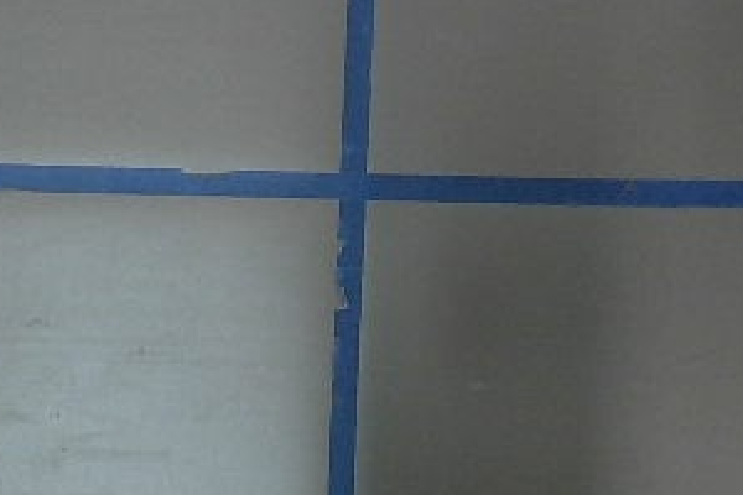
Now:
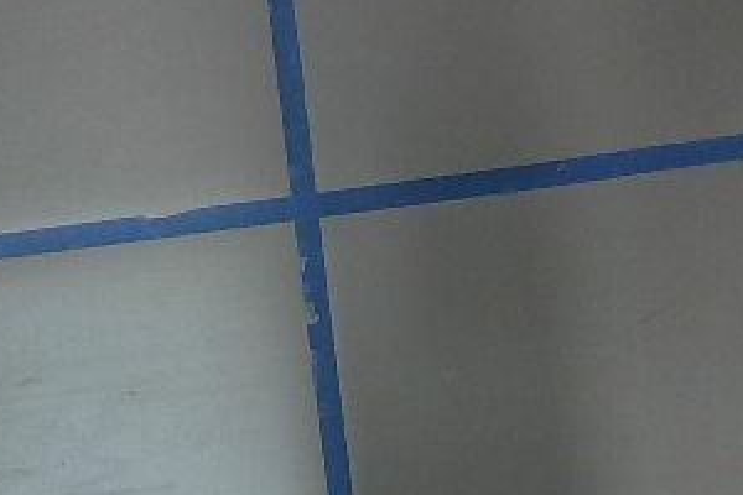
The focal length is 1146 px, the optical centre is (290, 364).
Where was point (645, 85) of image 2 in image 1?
[731, 115]
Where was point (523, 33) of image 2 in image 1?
[612, 39]
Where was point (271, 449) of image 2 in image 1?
[276, 433]
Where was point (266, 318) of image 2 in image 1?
[293, 296]
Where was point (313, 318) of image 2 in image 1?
[342, 304]
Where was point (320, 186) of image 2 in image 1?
[372, 168]
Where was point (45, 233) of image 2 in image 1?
[77, 172]
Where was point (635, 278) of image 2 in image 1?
[685, 316]
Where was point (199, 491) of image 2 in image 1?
[195, 464]
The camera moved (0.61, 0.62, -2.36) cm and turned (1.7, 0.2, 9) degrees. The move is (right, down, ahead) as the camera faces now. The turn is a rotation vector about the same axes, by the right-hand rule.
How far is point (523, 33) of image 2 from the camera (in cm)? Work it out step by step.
Match in image 1: (612, 39)
Lens distortion: small
With the camera's turn undone = (612, 39) rotated by (-1.7, -0.2, -9) degrees = (553, 30)
Shift in x = 553 - 523 = 30 px
Pixels from centre = 553 - 290 = 263 px
Depth = (focal length · move right - pixels from centre · move ahead) / shift = (1146 · 0.61 - 263 · (-2.36)) / 30 = (699.06 - (-620.68)) / 30 = 1319.74 / 30 = 44.0 cm
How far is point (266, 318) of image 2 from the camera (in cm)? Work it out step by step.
Match in image 1: (293, 296)
Lens distortion: small
With the camera's turn undone = (293, 296) rotated by (-1.7, -0.2, -9) degrees = (281, 331)
Shift in x = 281 - 266 = 15 px
Pixels from centre = 281 - 290 = -9 px
Depth = (focal length · move right - pixels from centre · move ahead) / shift = (1146 · 0.61 - (-9) · (-2.36)) / 15 = (699.06 - 21.24) / 15 = 677.82 / 15 = 45.2 cm
